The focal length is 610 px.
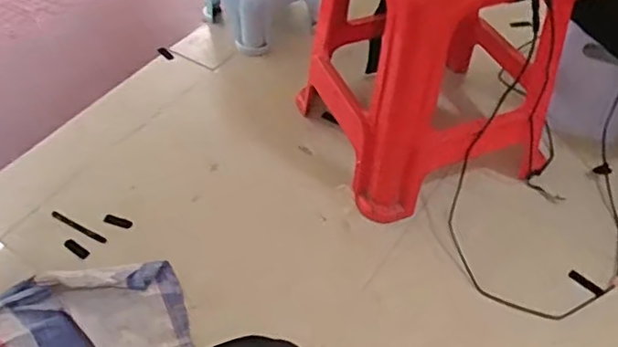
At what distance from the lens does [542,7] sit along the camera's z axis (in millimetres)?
882

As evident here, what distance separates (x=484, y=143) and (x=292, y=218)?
36.6 centimetres

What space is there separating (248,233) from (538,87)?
55.5 centimetres

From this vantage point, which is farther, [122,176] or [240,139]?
[240,139]

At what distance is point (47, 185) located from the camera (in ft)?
3.611

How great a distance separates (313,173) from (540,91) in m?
0.438

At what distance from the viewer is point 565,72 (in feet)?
3.998

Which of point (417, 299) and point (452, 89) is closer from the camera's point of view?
point (417, 299)

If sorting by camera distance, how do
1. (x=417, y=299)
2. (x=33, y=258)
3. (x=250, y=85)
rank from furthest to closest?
1. (x=250, y=85)
2. (x=33, y=258)
3. (x=417, y=299)

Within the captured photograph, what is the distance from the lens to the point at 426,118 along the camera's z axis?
98.4cm

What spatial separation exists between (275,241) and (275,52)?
51.9cm

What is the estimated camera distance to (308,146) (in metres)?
1.248

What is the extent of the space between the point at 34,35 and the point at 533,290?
4.078 ft

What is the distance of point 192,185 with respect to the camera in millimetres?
1161

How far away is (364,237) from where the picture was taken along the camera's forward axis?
1070mm

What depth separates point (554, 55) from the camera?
37.93 inches

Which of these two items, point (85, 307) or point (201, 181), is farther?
point (201, 181)

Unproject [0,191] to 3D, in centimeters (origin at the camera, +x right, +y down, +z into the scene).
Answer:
(-54.3, 3.1, 106.6)

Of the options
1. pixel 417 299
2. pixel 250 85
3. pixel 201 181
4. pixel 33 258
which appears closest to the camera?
pixel 417 299

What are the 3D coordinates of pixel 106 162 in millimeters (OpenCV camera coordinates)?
(-384, -22, 1147)

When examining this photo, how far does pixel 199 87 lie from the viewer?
1.340 m

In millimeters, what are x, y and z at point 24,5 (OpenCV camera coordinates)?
(-702, -414, 1492)

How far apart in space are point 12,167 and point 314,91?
59.8cm
